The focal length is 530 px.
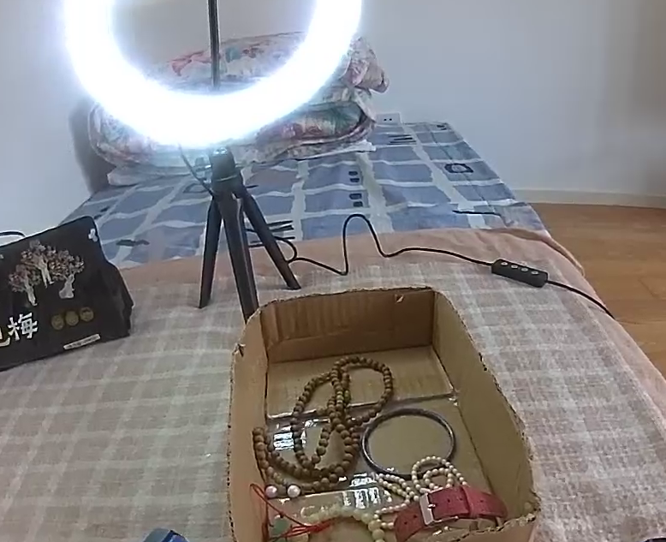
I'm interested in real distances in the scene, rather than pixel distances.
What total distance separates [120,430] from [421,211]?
60.1 cm

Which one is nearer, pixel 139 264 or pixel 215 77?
pixel 215 77

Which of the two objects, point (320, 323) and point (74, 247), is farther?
point (74, 247)

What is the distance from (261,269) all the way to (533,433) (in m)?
0.422

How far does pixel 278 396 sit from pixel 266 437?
55 millimetres

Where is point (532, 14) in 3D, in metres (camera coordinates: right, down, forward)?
(0.620, -0.898, 1.545)

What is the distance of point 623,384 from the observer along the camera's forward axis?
1.313ft

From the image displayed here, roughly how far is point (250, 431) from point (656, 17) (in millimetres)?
1950

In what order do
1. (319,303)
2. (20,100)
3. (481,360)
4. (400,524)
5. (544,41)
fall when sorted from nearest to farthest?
1. (400,524)
2. (481,360)
3. (319,303)
4. (20,100)
5. (544,41)

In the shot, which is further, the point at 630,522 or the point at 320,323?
the point at 320,323

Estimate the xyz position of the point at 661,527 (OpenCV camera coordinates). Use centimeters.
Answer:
(21.5, 16.1, 26.6)

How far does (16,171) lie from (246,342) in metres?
0.883

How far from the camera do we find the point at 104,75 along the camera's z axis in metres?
0.428

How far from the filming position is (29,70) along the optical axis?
1.000m

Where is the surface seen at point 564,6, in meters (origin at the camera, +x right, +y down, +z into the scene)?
(0.732, -0.948, 1.520)

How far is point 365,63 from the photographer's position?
1.212m

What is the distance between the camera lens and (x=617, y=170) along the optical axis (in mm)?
1762

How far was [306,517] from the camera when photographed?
1.022 feet

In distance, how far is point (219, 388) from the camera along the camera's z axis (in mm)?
462

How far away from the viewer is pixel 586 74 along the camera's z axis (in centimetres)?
161.8

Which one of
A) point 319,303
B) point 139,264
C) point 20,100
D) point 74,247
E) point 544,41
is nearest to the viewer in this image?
point 319,303

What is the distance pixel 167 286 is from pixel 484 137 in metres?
1.390

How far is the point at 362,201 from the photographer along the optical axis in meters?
0.945
